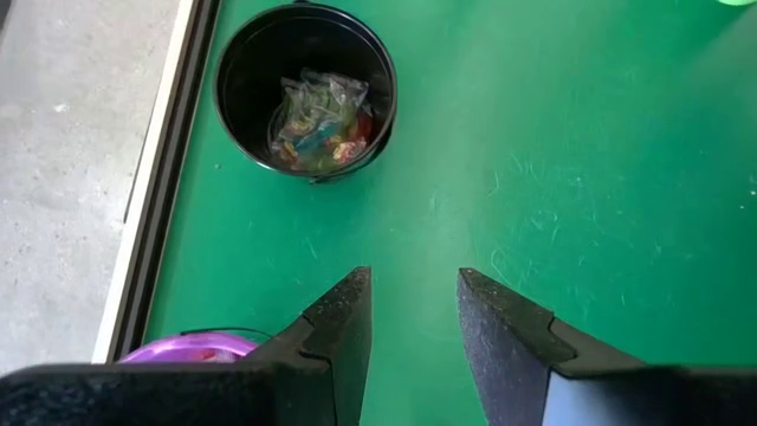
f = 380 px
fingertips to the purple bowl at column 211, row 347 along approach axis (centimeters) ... 11.4
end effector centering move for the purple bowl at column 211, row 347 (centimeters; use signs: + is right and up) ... -12.5, -11.4
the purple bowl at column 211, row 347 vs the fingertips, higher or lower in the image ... lower
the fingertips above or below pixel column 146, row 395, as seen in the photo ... above
